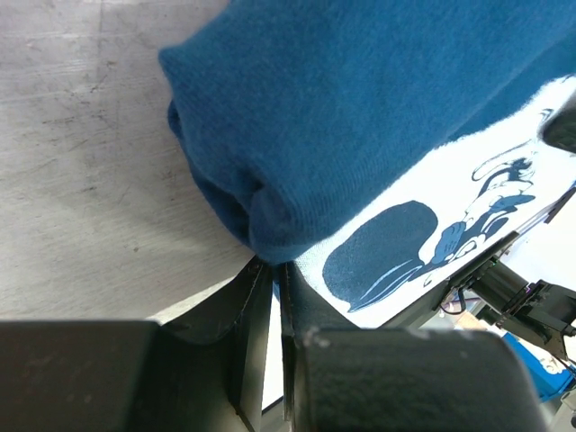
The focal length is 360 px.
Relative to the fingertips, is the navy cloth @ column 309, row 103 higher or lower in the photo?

In the photo, the navy cloth @ column 309, row 103 appears higher than the fingertips.

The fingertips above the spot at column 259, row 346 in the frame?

Yes.

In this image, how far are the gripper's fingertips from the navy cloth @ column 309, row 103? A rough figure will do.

The Euclidean distance from the gripper fingertips to the navy cloth @ column 309, row 103 is 8 cm.

